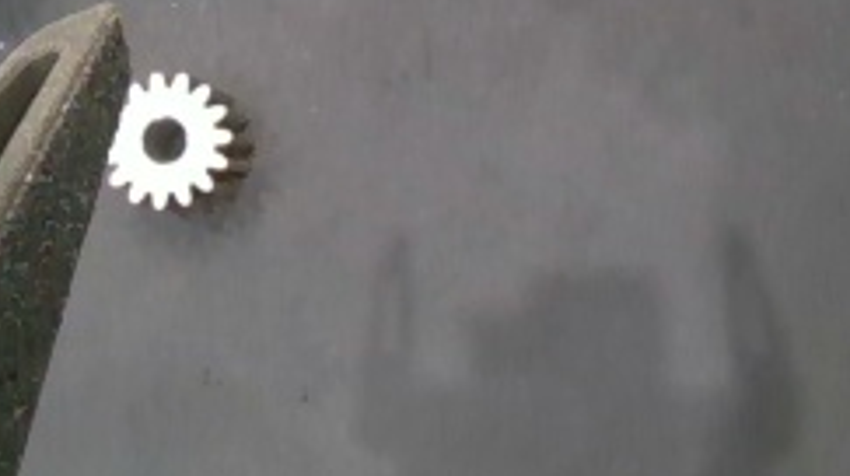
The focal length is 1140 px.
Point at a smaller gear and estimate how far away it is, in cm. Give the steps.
Location: (180, 159)
Edge pixels: (163, 207), (203, 84)
Span in the image = √((203 - 163)² + (207 - 84)²) = 129 px
Real span ≈ 3.9 cm
Distance = focal length · real span / span in the image = 1140 · 3.9 / 129 = 34.5 cm
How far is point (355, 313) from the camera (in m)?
0.360
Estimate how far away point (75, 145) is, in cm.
11.0
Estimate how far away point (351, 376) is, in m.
0.358
